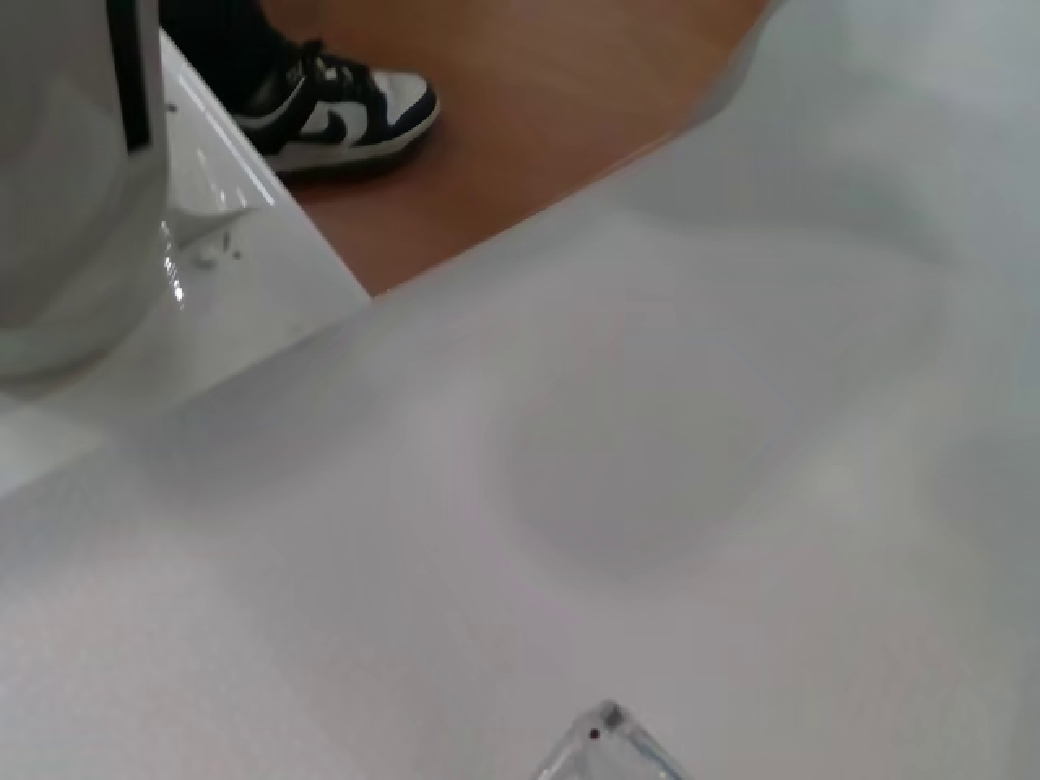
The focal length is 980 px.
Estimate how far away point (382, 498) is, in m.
0.289
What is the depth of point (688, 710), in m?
0.283
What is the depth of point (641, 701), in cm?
28.1
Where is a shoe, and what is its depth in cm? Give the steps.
Location: (333, 114)
Edge pixels: (257, 92), (412, 146)
Span in pixels = √((412 − 257)² + (146 − 92)²) = 164 px
True span ≈ 18.7 cm
Distance = focal length × true span / span in pixels = 980 × 18.7 / 164 = 111.7 cm
